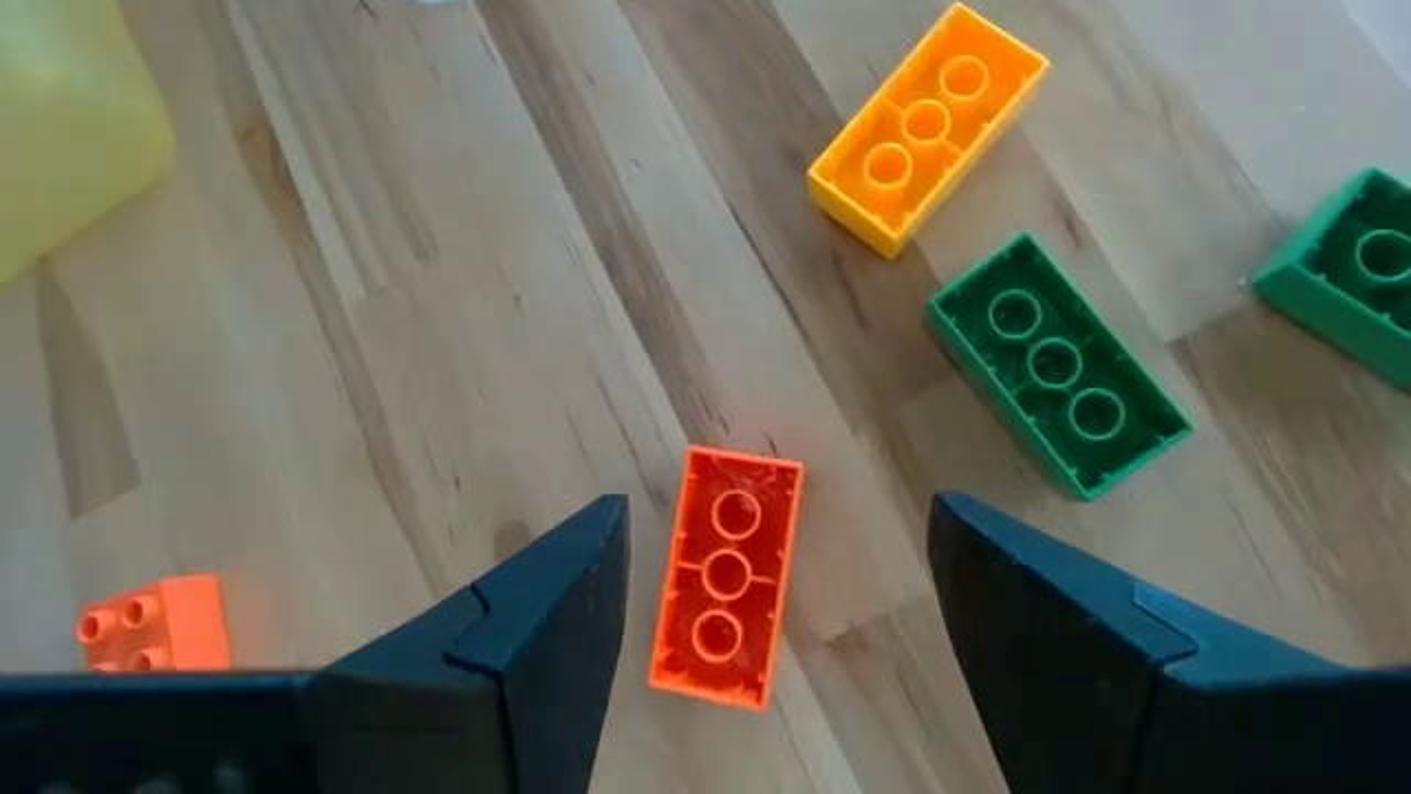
| length of the orange-red block | 6.5 centimetres |
| lens-to-orange-red block distance | 19.3 centimetres |
| the orange-red block grasp width | 3.2 centimetres |
